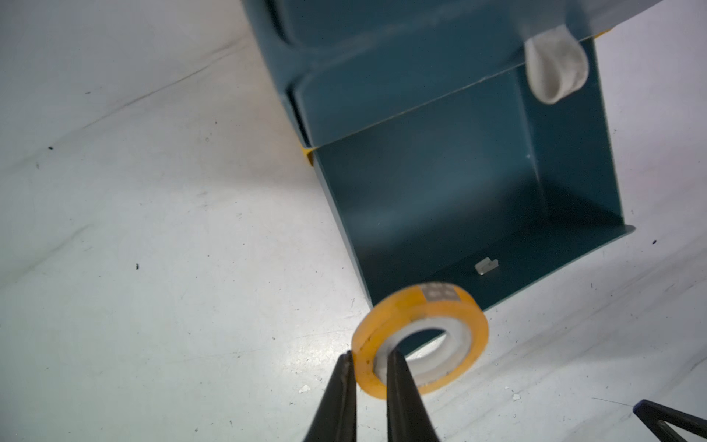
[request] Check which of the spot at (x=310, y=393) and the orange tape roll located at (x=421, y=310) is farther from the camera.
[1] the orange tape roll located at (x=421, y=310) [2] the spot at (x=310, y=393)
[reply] [2]
